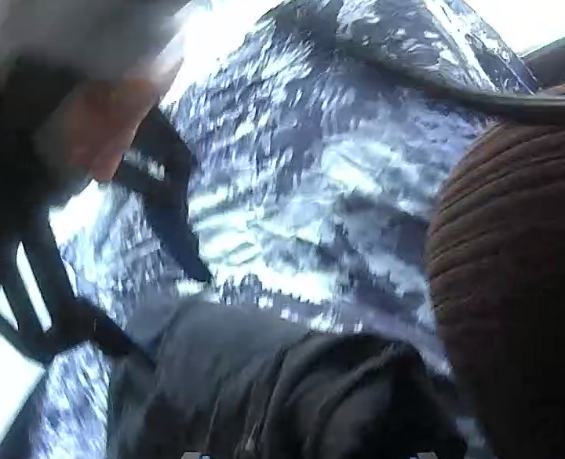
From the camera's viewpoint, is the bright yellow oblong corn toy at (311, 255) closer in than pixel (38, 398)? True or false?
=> No bright yellow oblong corn toy in this image
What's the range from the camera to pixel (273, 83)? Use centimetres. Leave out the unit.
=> 32.9
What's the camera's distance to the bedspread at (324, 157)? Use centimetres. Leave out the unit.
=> 26.1
